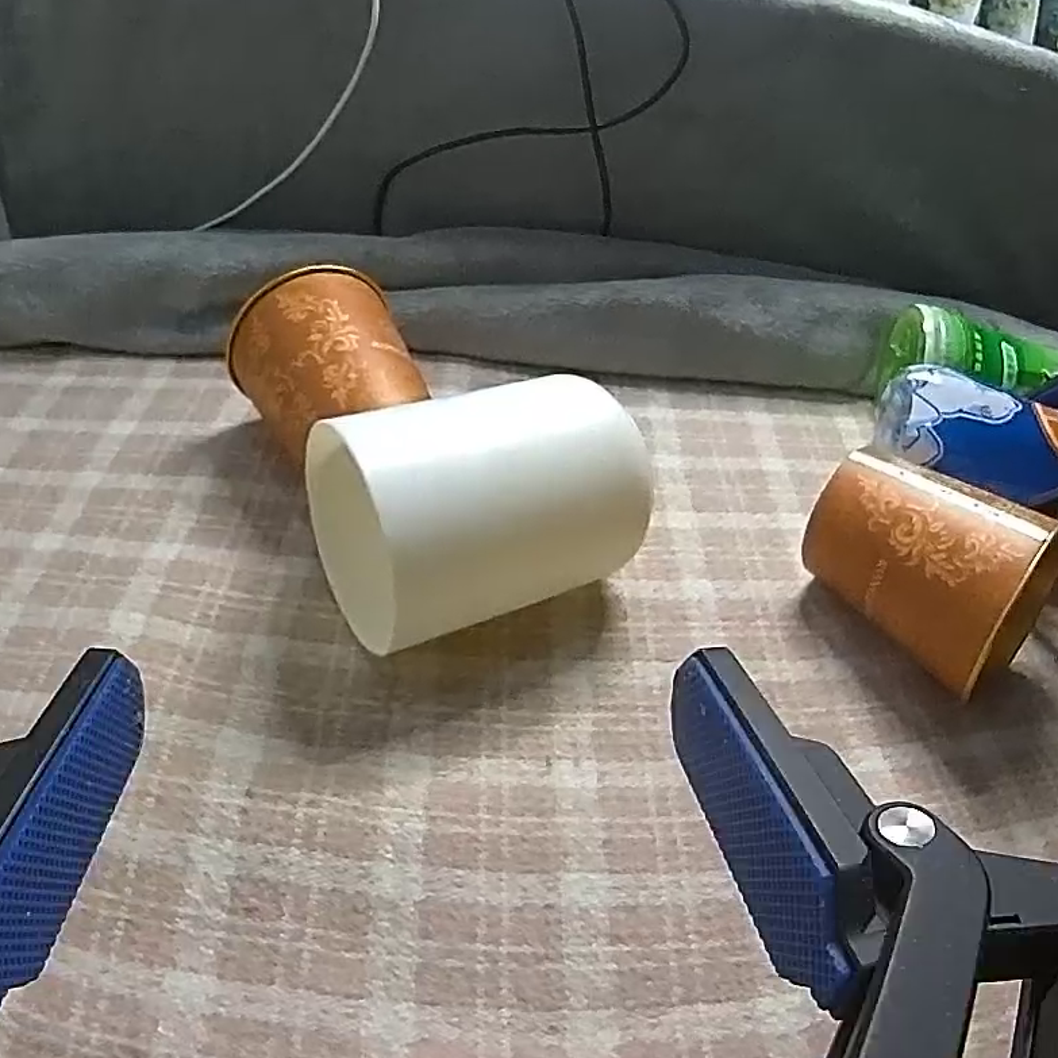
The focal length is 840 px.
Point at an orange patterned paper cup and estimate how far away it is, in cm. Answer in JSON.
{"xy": [946, 566], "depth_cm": 22.0}
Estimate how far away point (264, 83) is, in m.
0.388
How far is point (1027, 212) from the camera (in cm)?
37.1
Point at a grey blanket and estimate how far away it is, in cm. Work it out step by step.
Location: (541, 297)
Edge pixels: (430, 352), (436, 231)
Size in the image = √((436 − 430)² + (352 − 231)²) = 121 px
Actual size ≈ 6.2 cm
Distance = focal length × actual size / size in the image = 840 × 6.2 / 121 = 43.0 cm
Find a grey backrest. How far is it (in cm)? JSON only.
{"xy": [841, 134], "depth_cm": 36.8}
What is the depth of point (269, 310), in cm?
32.0
